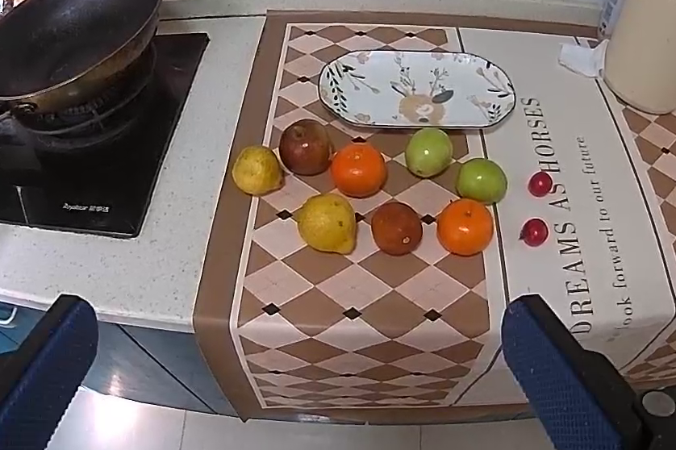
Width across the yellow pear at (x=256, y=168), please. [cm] 5.9cm
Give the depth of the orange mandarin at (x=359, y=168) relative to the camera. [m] 0.555m
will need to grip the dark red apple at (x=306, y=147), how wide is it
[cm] 6.4cm
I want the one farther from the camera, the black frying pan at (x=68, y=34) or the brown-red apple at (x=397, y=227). The black frying pan
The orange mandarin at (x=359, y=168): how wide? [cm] 6.7cm
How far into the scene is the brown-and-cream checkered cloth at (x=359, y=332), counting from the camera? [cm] 47.2cm
